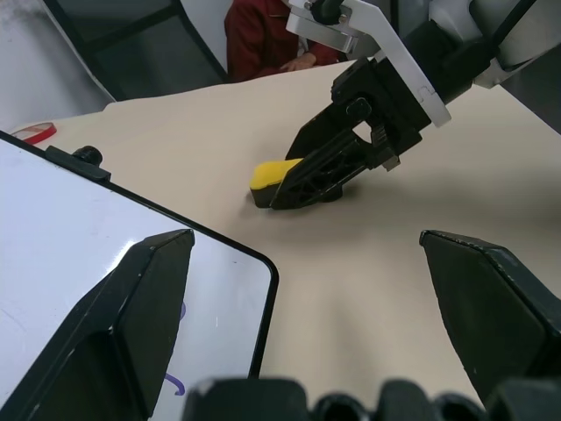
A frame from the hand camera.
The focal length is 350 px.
**Question:** Is it more than 12 centimeters from the camera to the spot at pixel (324, 303)?
[A] Yes
[B] No
**Answer:** A

**Question:** How far is the spot at pixel (384, 127) from the spot at pixel (330, 182)?
[A] 2.5 centimeters
[B] 17.7 centimeters
[C] 4.8 centimeters
[D] 9.2 centimeters
**Answer:** C

**Question:** Determine whether the spot at pixel (170, 232) is positioned at a distance of less than 4 centimeters from the camera.
[A] No
[B] Yes
**Answer:** A

